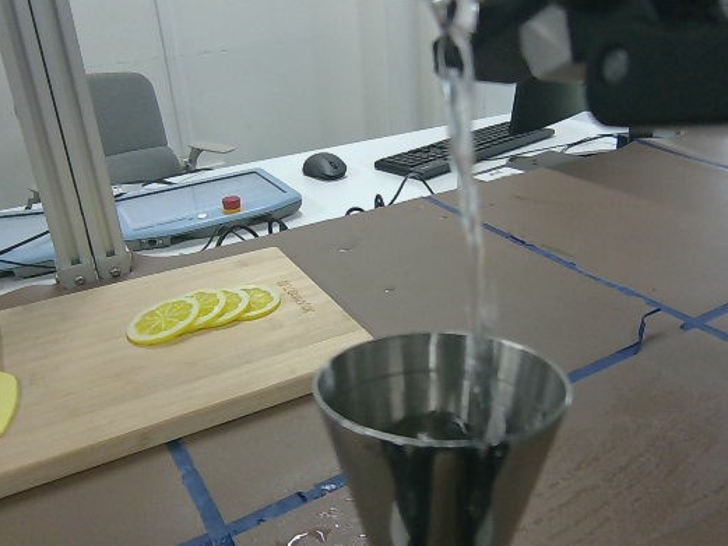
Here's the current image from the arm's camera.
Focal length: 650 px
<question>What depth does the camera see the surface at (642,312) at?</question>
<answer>541 mm.</answer>
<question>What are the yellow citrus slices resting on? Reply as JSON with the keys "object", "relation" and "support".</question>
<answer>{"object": "citrus slices", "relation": "on", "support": "wooden cutting board"}</answer>
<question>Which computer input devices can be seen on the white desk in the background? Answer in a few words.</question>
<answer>A mouse and a keyboard</answer>
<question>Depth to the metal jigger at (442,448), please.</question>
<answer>105 mm.</answer>
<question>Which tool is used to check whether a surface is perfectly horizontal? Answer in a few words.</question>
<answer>A spirit level</answer>
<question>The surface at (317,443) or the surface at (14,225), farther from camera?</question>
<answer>The surface at (14,225).</answer>
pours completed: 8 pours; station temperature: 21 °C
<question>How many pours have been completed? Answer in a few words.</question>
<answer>8 pours</answer>
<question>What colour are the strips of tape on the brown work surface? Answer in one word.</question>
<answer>Blue</answer>
